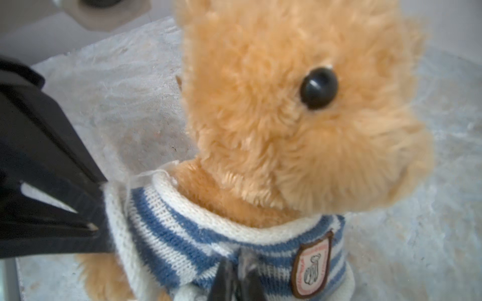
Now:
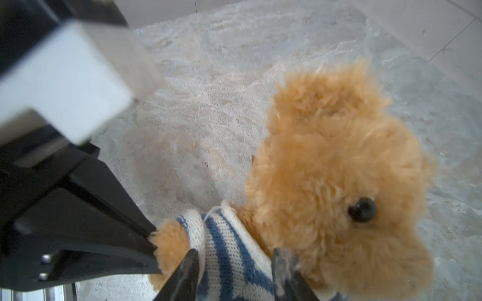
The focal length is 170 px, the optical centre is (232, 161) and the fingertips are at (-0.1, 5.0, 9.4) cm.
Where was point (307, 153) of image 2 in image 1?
[224, 25]
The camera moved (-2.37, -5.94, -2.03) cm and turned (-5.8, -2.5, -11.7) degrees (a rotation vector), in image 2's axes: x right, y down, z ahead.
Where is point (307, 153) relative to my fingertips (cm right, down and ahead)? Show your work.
Match in image 1: (224, 25)
Lens distortion: small
Without the rotation = (224, 25) rotated by (5.8, 2.5, 11.7) degrees = (263, -4)
Parallax in y = -4 - 153 = -157 px
Pixels from centre = -4 - 161 = -165 px
Depth = (focal length * move down - pixels from centre * move ahead) / parallax = (170 * (-5.94) - (-165) * (-2.03)) / (-157) = (-1009.8 - 334.95) / (-157) = -1344.75 / (-157) = 8.6 cm
Right of the camera = (x - centre x) * depth / focal length = (307 - 232) * 8.6 / 170 = 3.8 cm
Down from the camera = (y - centre y) * depth / focal length = (153 - 161) * 8.6 / 170 = -0.4 cm
Offset = (right, down, depth) - fingertips = (3.8, -0.4, 8.6) - (-0.1, 5.0, 9.4) = (3.9, -5.4, -0.8) cm
If I closed now, would that point be between the fingertips? no
